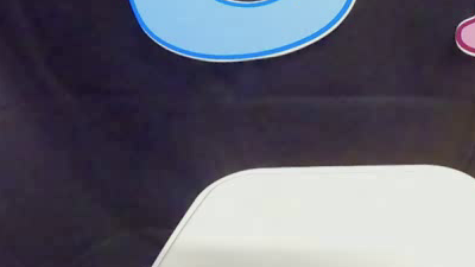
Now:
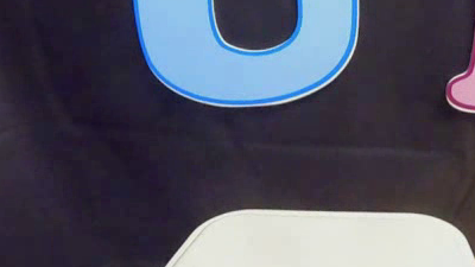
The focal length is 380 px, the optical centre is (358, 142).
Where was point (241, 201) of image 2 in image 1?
[247, 159]
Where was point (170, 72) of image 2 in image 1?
[164, 31]
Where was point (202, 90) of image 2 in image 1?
[198, 47]
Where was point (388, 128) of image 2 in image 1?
[397, 77]
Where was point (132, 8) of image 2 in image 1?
out of view
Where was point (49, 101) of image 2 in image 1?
[43, 75]
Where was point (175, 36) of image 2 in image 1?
out of view
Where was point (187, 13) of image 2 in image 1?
out of view
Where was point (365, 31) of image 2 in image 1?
out of view
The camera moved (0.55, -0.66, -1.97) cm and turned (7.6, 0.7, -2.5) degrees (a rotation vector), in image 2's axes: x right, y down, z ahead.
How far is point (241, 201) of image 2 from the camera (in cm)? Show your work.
Match in image 1: (247, 159)
Lens distortion: too large to triangulate
Depth ≈ 56.0 cm
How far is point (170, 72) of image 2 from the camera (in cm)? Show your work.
Match in image 1: (164, 31)
Lens distortion: too large to triangulate
Depth ≈ 44.8 cm
